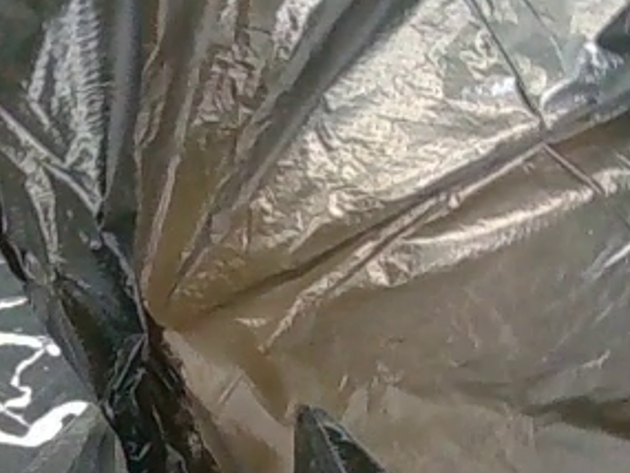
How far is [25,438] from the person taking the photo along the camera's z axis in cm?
41.4

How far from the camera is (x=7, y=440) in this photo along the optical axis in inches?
16.17

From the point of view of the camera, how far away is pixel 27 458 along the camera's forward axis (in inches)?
16.44

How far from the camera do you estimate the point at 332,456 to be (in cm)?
11.5

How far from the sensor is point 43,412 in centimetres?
41.6
